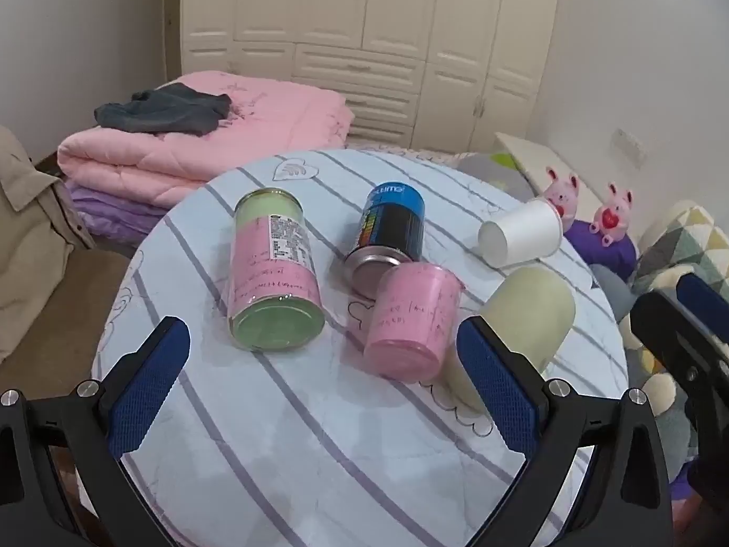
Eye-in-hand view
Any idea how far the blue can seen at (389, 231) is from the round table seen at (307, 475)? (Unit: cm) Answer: Around 18.9cm
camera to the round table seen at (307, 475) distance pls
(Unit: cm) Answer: Around 15.0cm
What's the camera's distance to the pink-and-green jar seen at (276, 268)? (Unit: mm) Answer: Around 206mm
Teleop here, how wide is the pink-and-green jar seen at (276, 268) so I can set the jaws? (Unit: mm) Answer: Around 59mm
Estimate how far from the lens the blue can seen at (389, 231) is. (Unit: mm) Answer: Around 258mm
